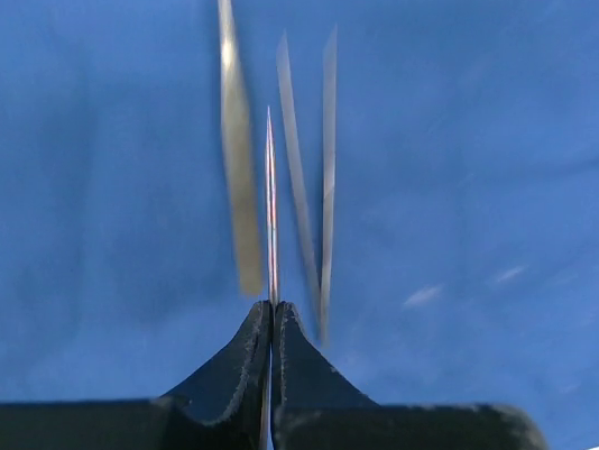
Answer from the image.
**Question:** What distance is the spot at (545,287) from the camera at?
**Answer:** 20.5 cm.

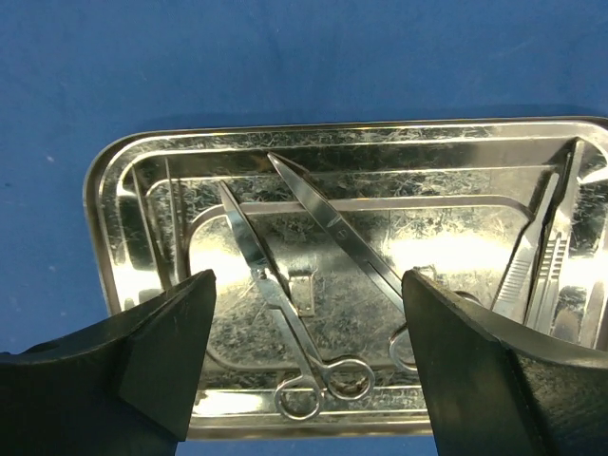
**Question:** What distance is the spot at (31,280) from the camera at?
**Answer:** 18.5 cm.

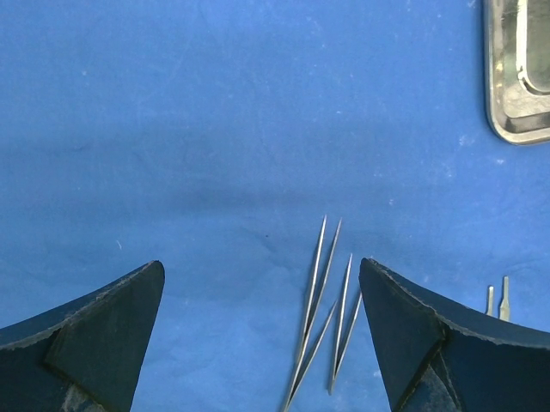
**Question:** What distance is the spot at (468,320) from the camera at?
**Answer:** 7.9 cm.

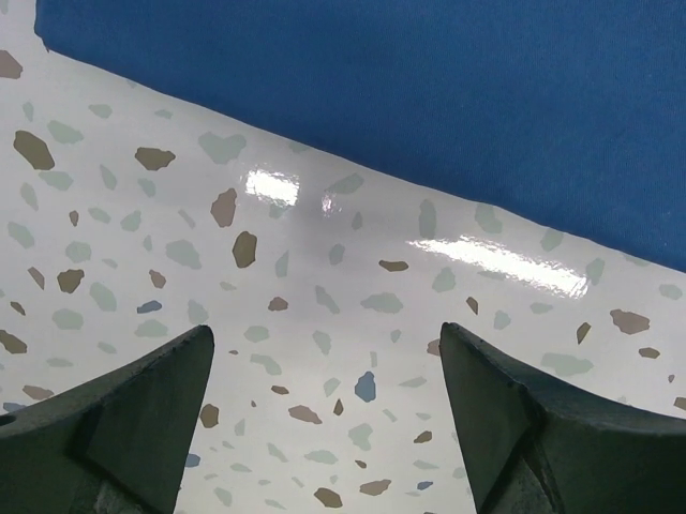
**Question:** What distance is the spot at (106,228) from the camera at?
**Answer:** 21.4 cm.

